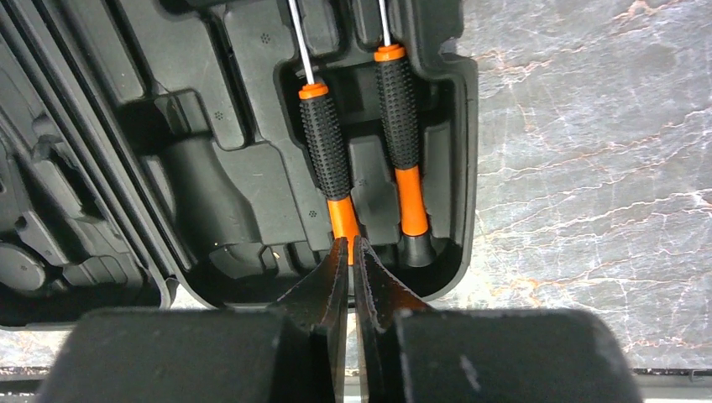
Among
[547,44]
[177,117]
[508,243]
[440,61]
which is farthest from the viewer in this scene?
[508,243]

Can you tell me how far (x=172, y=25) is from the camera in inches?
5.05

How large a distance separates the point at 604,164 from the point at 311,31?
140 mm

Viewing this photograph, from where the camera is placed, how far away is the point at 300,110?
0.472 ft

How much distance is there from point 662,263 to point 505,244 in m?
0.08

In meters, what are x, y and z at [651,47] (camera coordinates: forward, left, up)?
(0.137, -0.114, 0.059)

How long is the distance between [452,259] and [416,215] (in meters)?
0.03

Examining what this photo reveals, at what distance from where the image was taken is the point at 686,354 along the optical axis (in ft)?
0.70

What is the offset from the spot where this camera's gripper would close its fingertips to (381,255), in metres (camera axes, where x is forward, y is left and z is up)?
(0.025, -0.014, -0.008)

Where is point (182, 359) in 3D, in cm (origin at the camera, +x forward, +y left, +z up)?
(3.1, 1.5, -1.4)

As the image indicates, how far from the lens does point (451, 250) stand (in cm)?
16.4

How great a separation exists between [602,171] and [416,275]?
0.319ft

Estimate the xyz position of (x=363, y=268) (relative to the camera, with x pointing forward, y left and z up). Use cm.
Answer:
(10.7, -0.3, -1.9)

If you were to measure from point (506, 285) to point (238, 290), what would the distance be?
0.15m

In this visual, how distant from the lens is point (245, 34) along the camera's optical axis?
0.418ft

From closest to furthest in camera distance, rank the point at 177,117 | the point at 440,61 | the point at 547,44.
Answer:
the point at 440,61
the point at 547,44
the point at 177,117

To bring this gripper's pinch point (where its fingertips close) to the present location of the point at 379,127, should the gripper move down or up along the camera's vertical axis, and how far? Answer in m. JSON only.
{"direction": "up", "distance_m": 0.048}

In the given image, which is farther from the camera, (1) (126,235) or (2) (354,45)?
(1) (126,235)

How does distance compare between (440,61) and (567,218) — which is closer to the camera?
(440,61)

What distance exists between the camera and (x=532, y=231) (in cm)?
18.3

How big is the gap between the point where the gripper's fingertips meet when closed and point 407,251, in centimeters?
3.2

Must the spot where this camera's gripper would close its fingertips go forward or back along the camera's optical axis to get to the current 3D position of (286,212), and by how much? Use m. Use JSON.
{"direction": "forward", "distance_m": 0.023}

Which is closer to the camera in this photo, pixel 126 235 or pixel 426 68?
pixel 426 68

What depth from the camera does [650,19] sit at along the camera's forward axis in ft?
0.44

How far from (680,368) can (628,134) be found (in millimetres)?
167

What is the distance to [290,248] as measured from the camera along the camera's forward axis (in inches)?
7.57

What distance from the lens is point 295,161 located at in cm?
14.9
